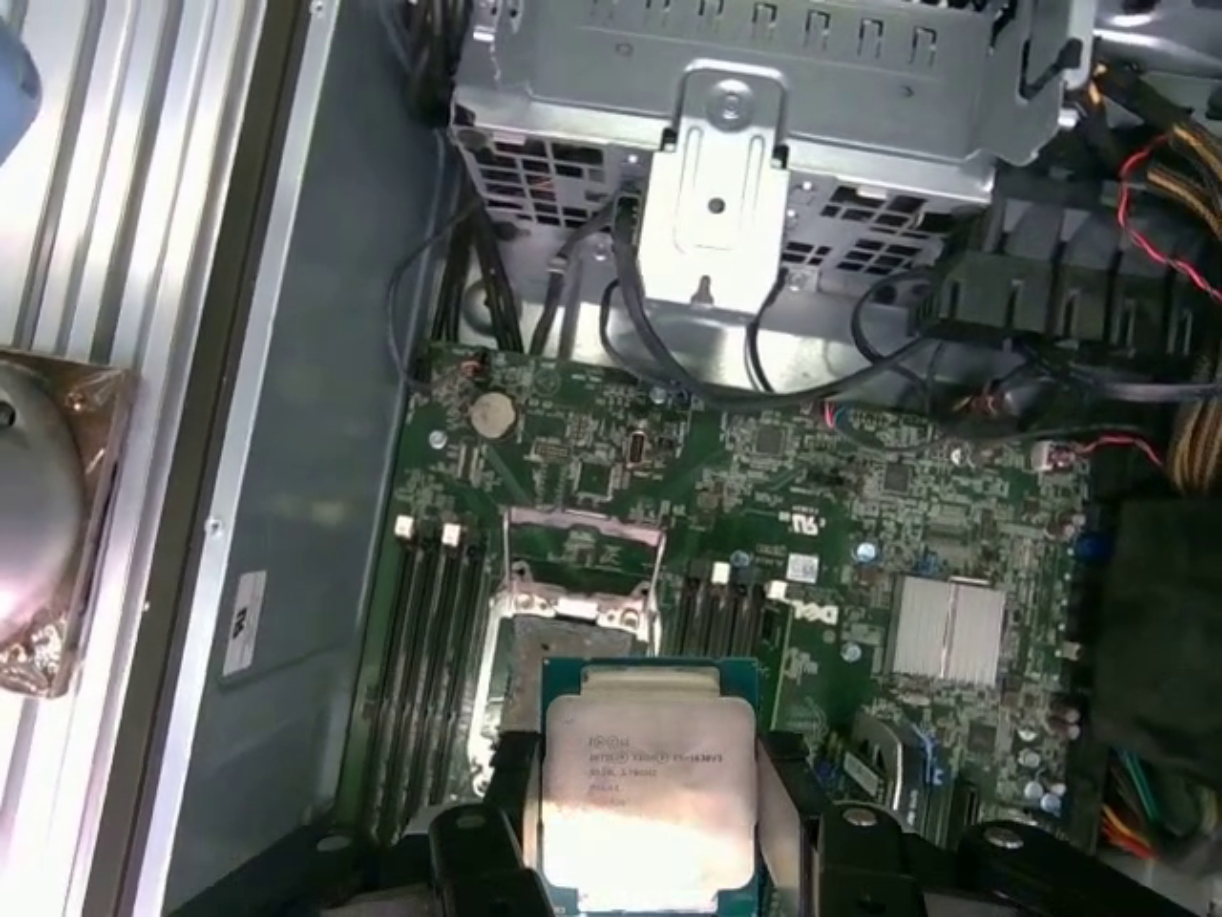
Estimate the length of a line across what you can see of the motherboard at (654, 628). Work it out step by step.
True size ≈ 30.2 cm
Endpoints: (376, 585), (1061, 691)
Size in pixels = √((1061 − 376)² + (691 − 585)²) = 693 px
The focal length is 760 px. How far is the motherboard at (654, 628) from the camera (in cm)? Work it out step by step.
Depth = focal length × true size ÷ size in pixels = 760 × 30.2 ÷ 693 = 33.1 cm
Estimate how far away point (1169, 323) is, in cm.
26.2
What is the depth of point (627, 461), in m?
0.335
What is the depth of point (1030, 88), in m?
0.224
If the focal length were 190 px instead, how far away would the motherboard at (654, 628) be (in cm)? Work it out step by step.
Depth = focal length × true size ÷ size in pixels = 190 × 30.2 ÷ 693 = 8.3 cm
